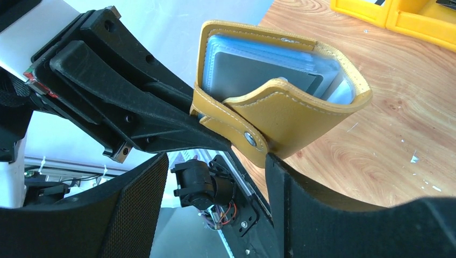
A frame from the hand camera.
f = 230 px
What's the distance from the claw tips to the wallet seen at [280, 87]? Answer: My estimate: 71 mm.
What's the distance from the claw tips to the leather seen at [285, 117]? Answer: My estimate: 58 mm.
